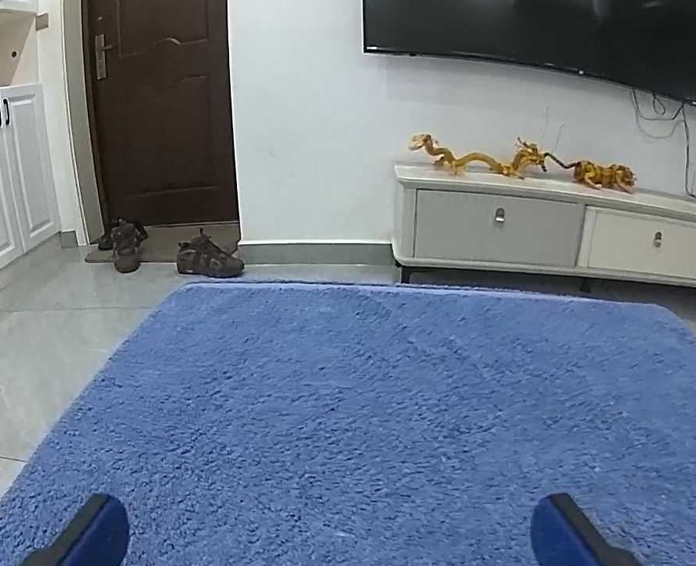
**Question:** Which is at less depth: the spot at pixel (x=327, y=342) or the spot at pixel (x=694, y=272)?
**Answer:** spot at pixel (x=327, y=342)

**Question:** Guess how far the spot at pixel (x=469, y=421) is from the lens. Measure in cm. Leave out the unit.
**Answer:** 32

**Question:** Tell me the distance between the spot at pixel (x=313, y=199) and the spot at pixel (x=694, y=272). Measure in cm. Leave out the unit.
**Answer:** 151

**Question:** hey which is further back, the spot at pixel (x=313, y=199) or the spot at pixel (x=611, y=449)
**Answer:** spot at pixel (x=313, y=199)

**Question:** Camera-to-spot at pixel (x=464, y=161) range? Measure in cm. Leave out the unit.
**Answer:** 160

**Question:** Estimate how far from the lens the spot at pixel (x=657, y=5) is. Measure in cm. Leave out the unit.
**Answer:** 135

